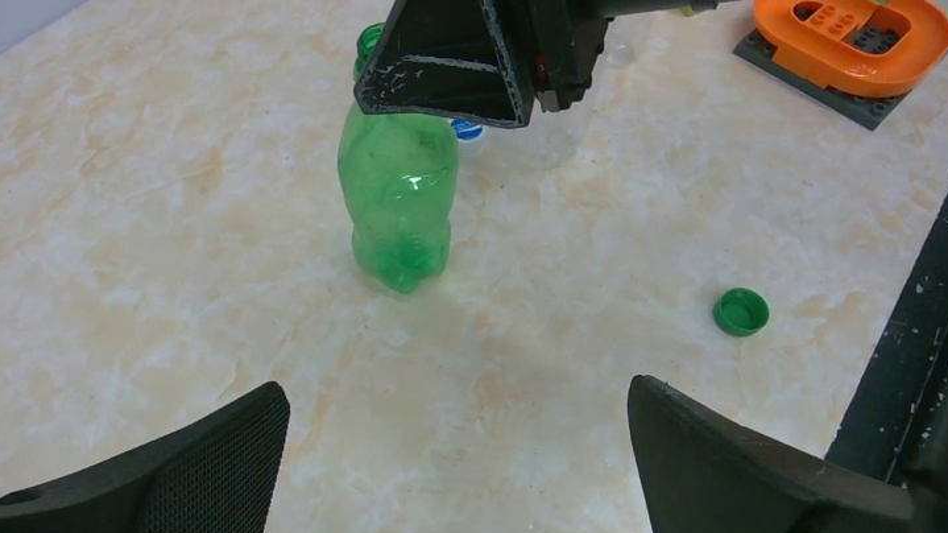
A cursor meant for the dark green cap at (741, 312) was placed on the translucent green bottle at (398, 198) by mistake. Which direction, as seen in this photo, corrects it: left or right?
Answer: right
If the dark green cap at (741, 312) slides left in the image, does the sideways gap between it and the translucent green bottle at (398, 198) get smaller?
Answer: yes
